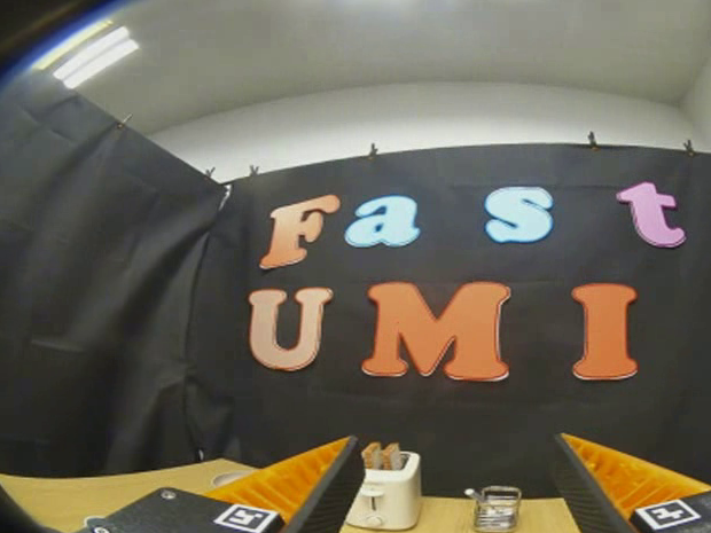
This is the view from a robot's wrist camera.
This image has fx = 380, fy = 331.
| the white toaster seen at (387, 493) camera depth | 52.2 cm |
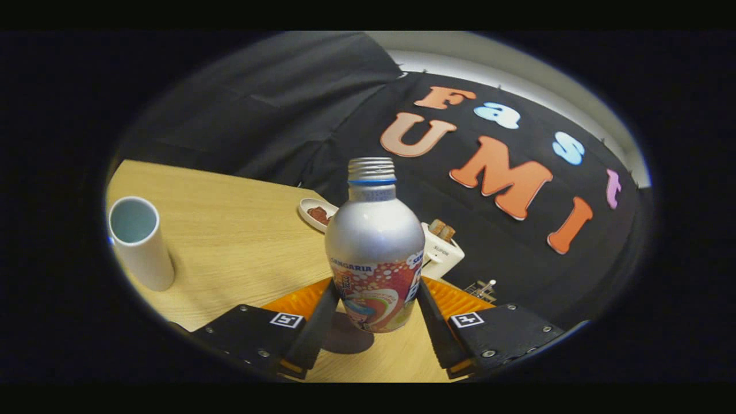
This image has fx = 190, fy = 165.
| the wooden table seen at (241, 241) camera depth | 24.0 cm |
